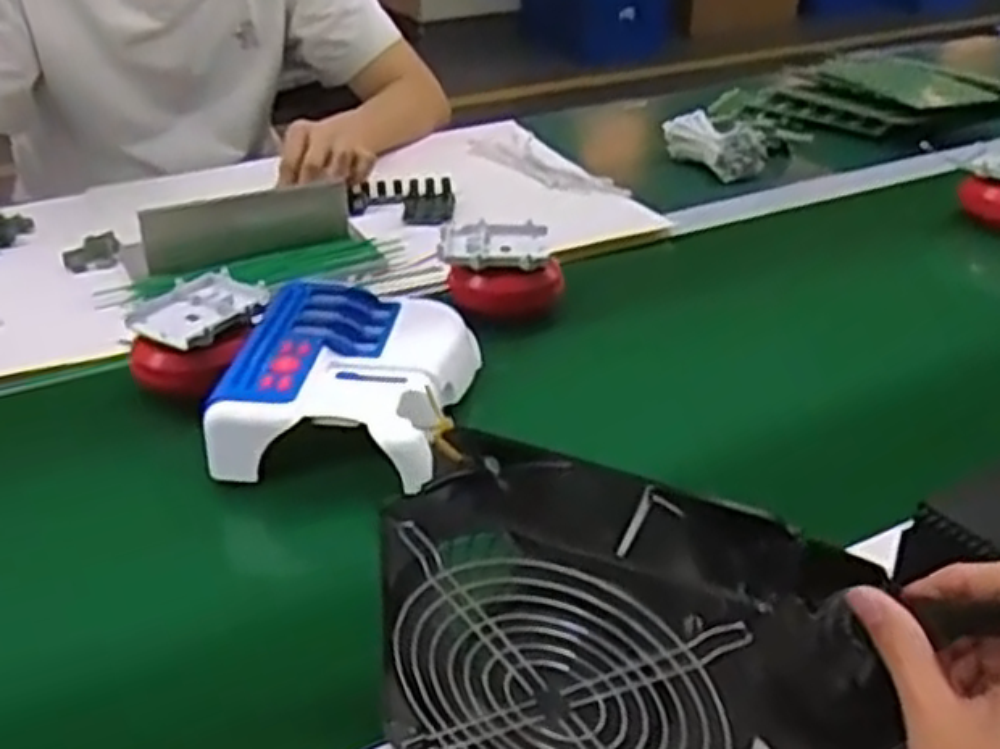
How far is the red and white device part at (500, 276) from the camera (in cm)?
86.5
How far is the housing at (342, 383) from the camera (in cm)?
69.5
